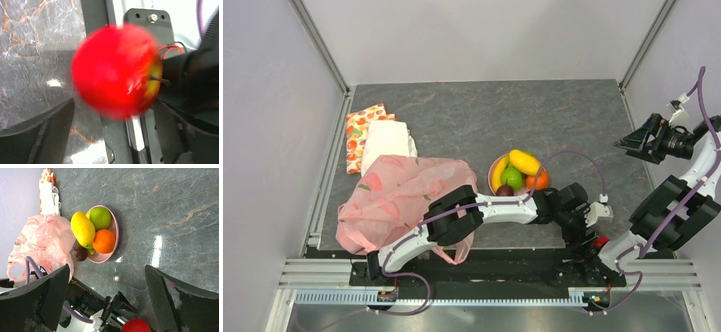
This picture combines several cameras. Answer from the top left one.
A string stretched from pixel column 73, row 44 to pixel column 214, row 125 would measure 14 cm.
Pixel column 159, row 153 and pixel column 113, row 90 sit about 13 cm from each other.
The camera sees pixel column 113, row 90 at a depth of 11 cm.
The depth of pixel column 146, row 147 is 18 cm.
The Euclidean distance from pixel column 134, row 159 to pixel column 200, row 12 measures 25 cm.
